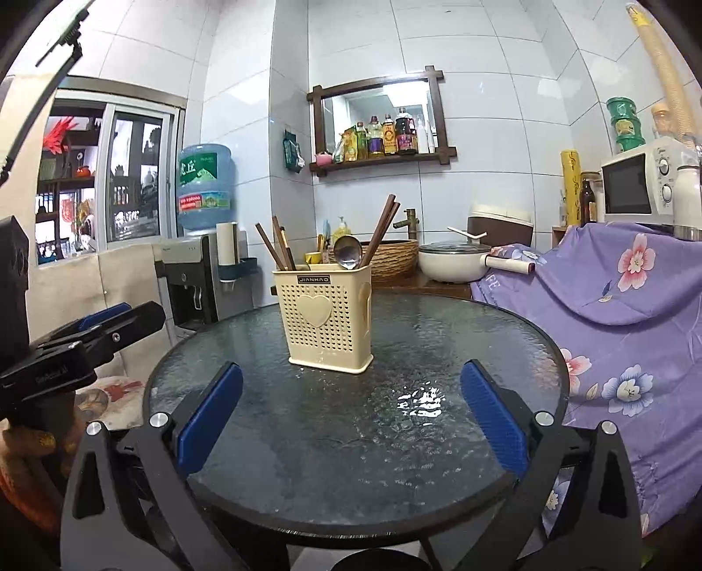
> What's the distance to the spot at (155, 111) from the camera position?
882 mm.
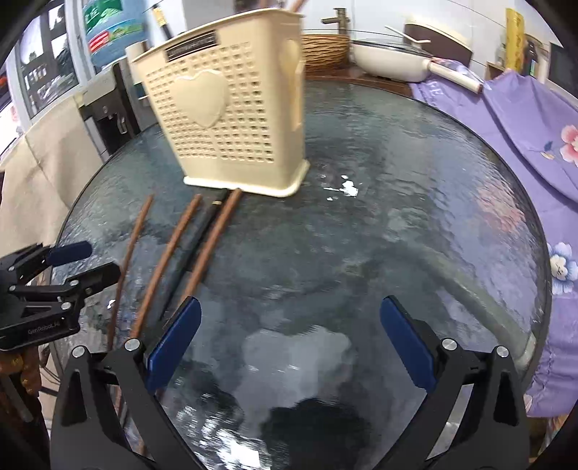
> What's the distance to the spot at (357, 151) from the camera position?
246 mm.
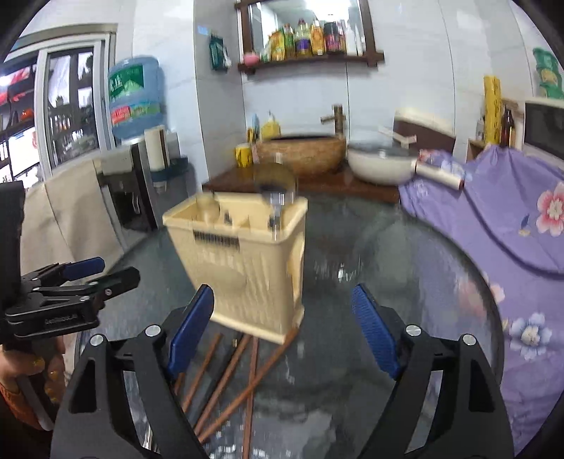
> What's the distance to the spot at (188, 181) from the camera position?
1000 mm.
